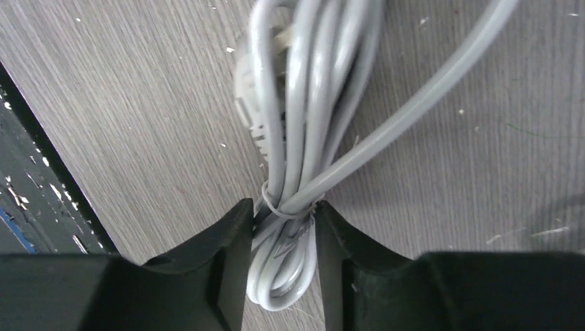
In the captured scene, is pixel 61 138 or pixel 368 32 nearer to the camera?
pixel 368 32

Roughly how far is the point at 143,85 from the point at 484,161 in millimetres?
177

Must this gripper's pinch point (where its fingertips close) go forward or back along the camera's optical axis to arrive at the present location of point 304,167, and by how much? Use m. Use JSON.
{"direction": "back", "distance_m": 0.028}

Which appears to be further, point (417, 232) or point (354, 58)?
point (417, 232)

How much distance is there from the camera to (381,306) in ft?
0.167

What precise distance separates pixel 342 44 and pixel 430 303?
3.60 inches

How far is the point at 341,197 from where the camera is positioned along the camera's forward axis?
0.545ft

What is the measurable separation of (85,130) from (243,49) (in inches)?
4.31

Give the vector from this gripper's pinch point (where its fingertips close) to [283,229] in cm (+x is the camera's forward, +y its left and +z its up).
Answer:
(-1.2, -0.1, -1.0)

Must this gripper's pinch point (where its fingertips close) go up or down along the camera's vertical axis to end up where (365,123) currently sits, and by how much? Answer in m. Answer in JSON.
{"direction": "up", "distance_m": 0.041}

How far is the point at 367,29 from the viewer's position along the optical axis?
11.4cm

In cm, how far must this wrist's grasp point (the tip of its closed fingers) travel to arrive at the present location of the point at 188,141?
6.4

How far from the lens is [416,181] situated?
0.155 meters

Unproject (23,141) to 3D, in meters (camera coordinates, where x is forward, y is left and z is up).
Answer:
(0.181, 0.163, 0.017)

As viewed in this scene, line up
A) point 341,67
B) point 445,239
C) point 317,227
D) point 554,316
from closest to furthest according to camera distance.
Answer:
point 554,316, point 341,67, point 317,227, point 445,239

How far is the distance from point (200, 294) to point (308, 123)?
72 millimetres

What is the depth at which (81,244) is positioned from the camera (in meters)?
0.214

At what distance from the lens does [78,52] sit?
5.99 inches

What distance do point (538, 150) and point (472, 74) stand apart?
0.167 ft

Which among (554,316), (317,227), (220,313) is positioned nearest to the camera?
(554,316)

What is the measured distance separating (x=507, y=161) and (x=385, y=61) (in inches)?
3.07

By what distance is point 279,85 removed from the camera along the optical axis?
0.376ft

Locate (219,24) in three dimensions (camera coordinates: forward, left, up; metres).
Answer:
(0.137, 0.032, 0.067)

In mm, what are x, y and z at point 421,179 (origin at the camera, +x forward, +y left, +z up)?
(154, -69, -5)

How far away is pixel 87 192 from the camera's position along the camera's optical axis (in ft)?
0.627

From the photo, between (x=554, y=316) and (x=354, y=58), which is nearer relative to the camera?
(x=554, y=316)

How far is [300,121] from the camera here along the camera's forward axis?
4.42 inches
